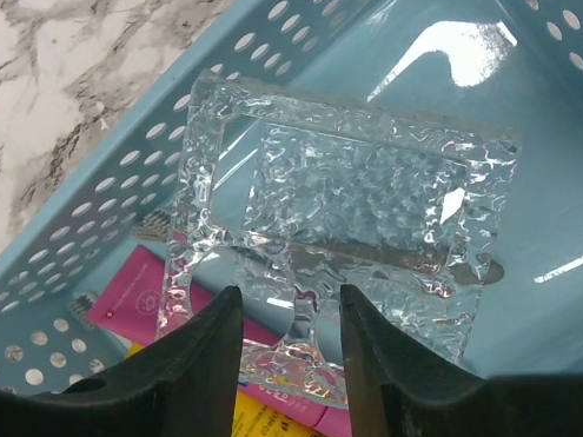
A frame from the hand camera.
(1) What lateral correction lines the TCP up with the perforated light-blue plastic tray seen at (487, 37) (centimetres)?
Solution: 8.3 cm to the right
(2) Would a 23 cm advance of the TCP along its approach vector fall short of the perforated light-blue plastic tray? (yes/no)
Solution: no
